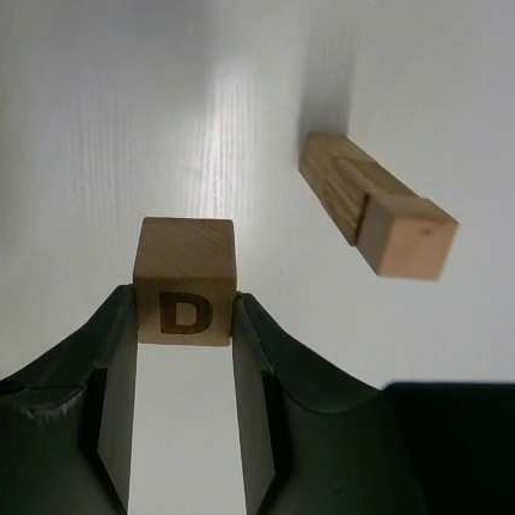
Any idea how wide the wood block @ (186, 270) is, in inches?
The real-world width of the wood block @ (186, 270) is close to 1.1 inches.
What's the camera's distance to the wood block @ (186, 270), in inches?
The wood block @ (186, 270) sits 5.2 inches from the camera.
